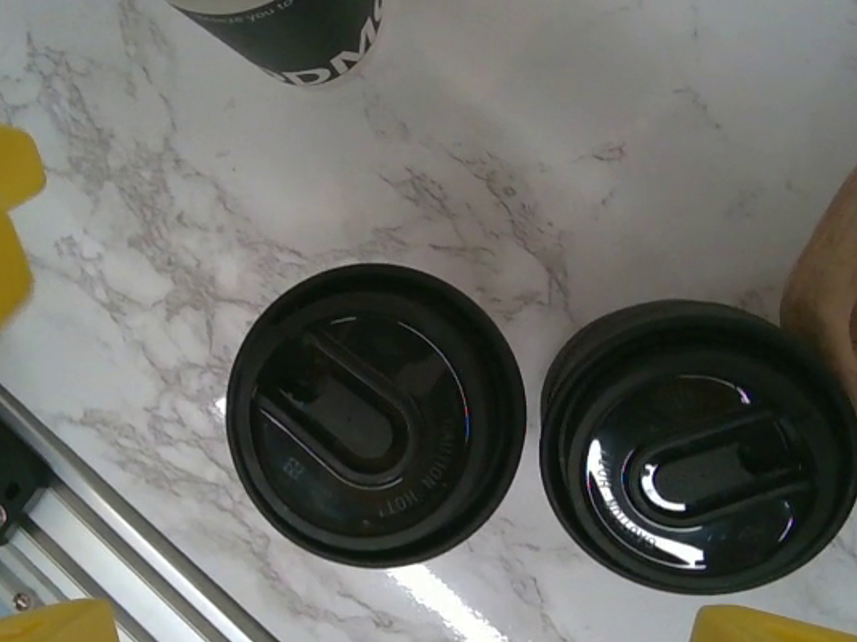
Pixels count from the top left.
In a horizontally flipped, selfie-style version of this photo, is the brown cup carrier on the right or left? left
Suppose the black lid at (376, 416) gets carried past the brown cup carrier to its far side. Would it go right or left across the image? right
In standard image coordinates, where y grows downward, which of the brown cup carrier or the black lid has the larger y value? the black lid
